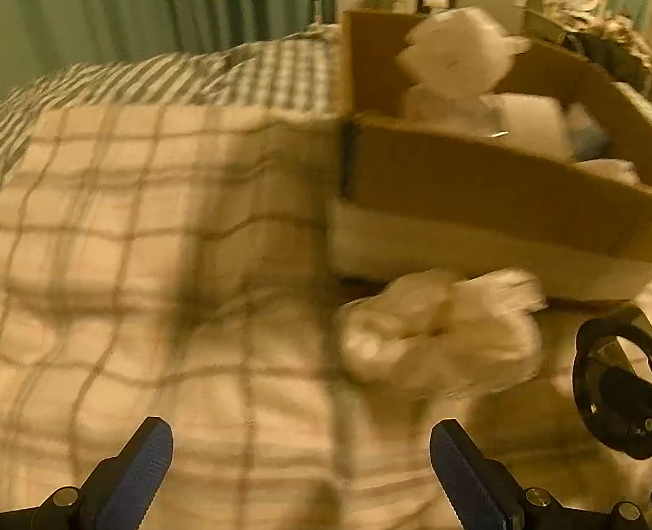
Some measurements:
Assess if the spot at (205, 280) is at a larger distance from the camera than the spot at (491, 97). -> yes
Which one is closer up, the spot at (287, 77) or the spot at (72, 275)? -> spot at (72, 275)
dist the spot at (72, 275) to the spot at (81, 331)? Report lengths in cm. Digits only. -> 3.8
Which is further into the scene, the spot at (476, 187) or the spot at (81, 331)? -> spot at (81, 331)
